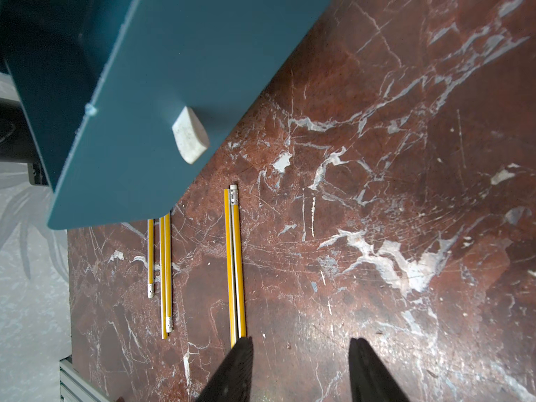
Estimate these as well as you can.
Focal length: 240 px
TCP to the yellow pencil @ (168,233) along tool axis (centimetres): 19.8
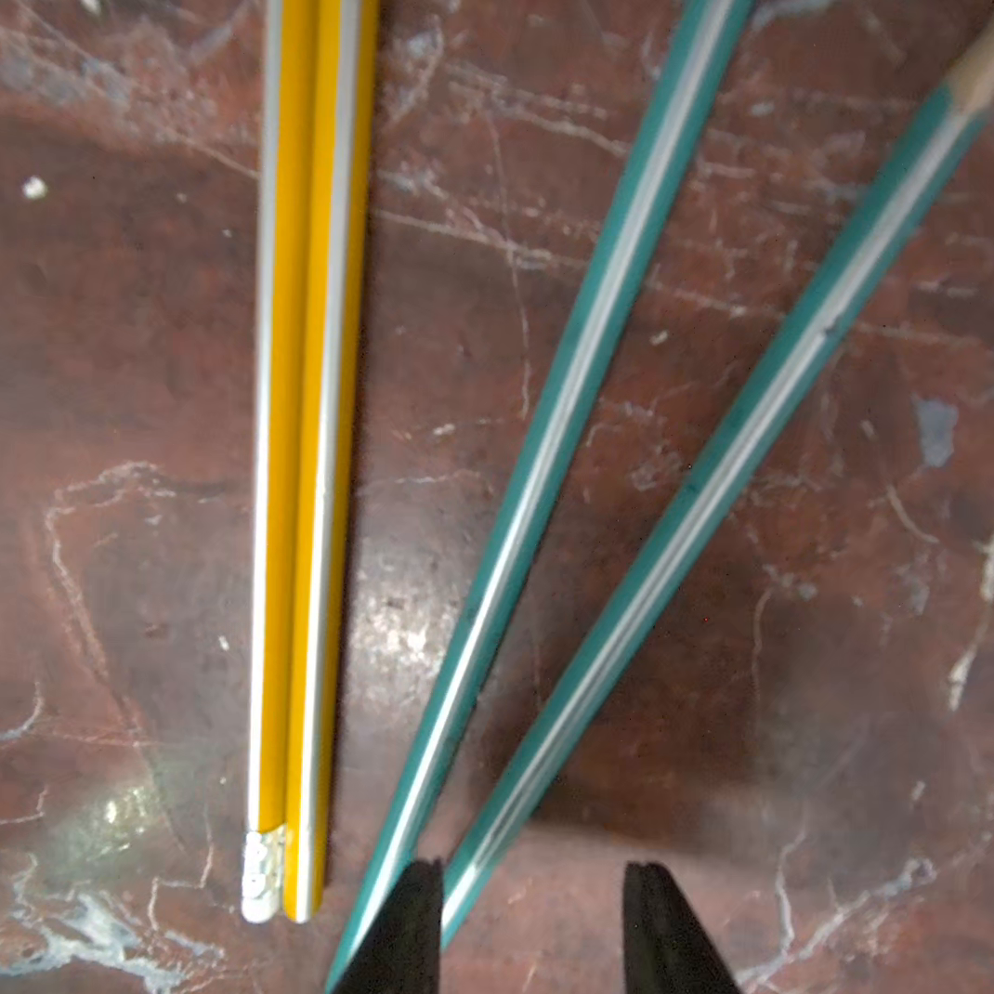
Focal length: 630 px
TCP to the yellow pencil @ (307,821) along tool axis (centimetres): 1.5
